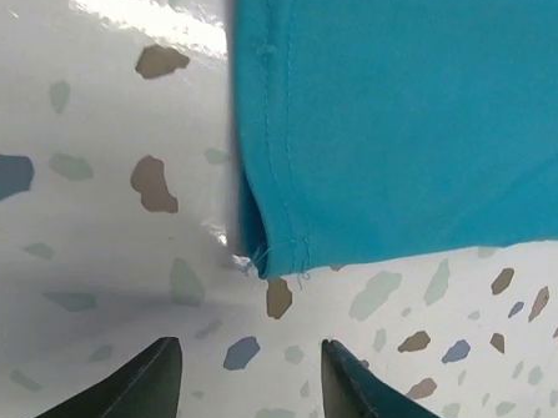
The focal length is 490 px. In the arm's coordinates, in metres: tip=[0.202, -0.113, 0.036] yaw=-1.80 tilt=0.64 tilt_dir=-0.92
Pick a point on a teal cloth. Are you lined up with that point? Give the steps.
Teal cloth: at (427, 107)
Where the gripper would land if lowered straight down: (216, 308)
Offset right in the image ≈ 0.083 m
Offset up in the image ≈ 0.068 m
Image right, in the arm's axes = (cos(yaw), sin(yaw)) = (cos(-1.80), sin(-1.80)) = (-0.227, -0.974)
Image up, in the arm's axes = (-sin(yaw), cos(yaw)) = (0.974, -0.227)
Move = offset right × image right + offset up × image up = 0.083 × (-0.227, -0.974) + 0.068 × (0.974, -0.227) = (0.047, -0.096) m
Goal = tip + move = (0.202, -0.113) + (0.047, -0.096) = (0.249, -0.209) m
Distance to move = √(0.047² + (-0.096)²) = 0.107 m
Lined up (within 0.02 m)? 0.107 ≥ 0.02, so no
